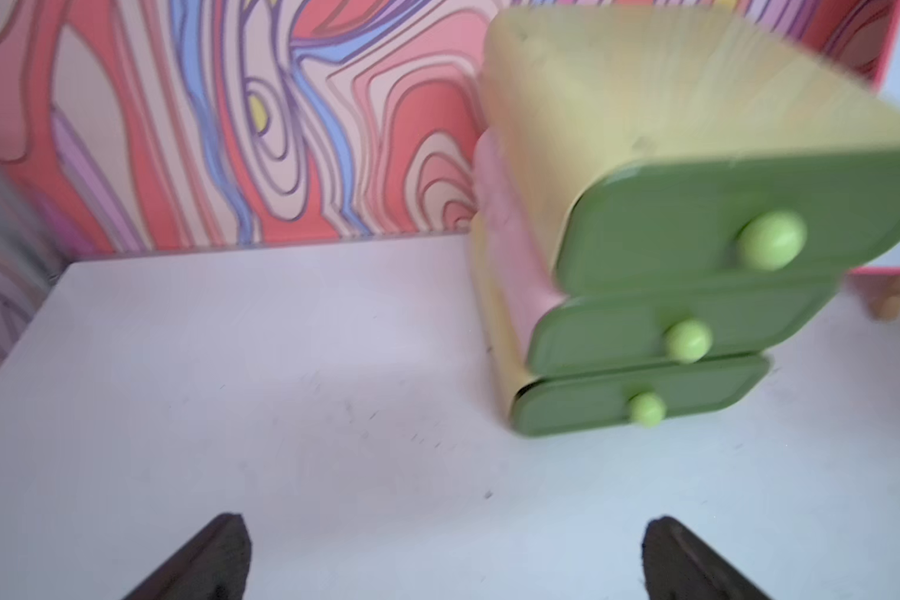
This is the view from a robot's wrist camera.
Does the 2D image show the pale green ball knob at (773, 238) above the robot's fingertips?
Yes.
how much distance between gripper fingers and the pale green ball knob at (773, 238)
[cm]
19.1 cm.
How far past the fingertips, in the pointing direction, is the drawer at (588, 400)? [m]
0.170 m.
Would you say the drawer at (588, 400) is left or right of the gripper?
Right.
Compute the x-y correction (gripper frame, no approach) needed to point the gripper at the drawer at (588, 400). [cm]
Right: 9.8 cm; down: 9.5 cm.
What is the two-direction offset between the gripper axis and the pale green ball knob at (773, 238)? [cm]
Right: 14.7 cm; up: 3.5 cm.
